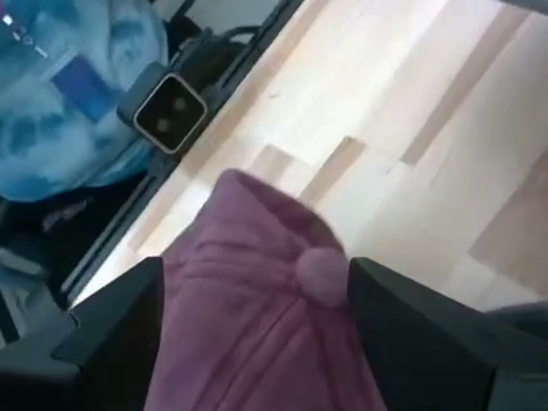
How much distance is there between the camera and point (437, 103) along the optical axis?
0.24 meters

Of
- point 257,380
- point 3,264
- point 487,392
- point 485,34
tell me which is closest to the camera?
point 487,392

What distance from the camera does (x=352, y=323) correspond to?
113mm

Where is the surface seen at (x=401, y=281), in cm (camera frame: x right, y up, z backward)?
(2.6, -1.6, -9.5)

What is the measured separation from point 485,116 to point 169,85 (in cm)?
18.0

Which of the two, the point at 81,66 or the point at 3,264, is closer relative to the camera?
the point at 81,66

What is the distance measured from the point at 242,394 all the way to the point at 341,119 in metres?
0.20

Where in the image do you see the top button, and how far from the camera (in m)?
[318, 273], 0.112 m

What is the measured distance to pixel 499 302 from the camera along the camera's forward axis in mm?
196

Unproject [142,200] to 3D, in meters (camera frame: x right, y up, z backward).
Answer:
(-0.096, 0.004, -0.312)

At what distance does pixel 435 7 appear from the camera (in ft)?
0.89

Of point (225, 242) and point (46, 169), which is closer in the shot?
point (225, 242)

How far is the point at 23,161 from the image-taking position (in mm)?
633

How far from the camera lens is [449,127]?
236 millimetres

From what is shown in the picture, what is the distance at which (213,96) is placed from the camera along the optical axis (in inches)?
12.07

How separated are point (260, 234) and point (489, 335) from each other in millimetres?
63

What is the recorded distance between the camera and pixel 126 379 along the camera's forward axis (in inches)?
2.91

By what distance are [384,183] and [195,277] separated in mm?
147
